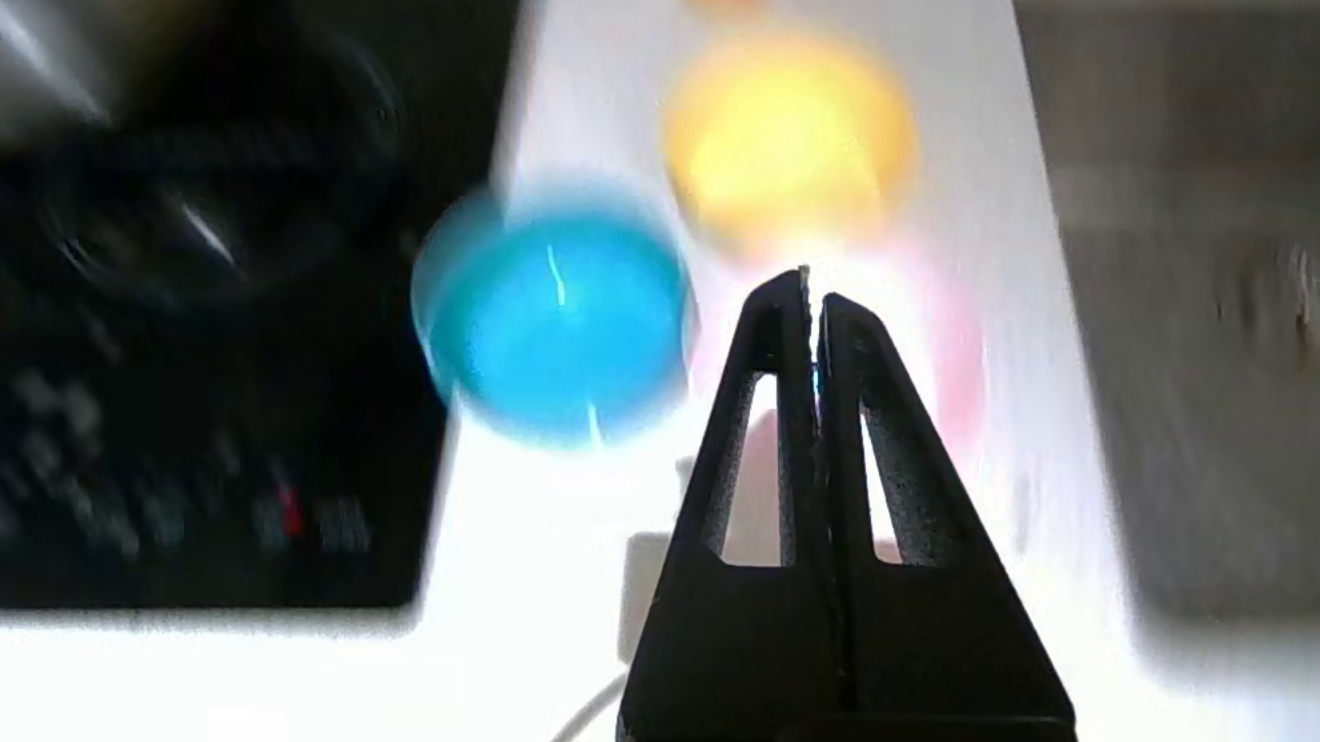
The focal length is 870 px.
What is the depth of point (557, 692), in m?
0.333
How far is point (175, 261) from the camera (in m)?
0.425
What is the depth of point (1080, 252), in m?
0.419
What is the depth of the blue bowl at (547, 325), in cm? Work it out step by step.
Physical size ~ 11.6 cm
Edge pixels: (414, 321), (682, 330)
Size in the image = sqrt((682 - 414)**2 + (330 - 321)**2) = 268 px
Depth = focal length * physical size / size in the image = 870 * 11.6 / 268 = 37.7 cm
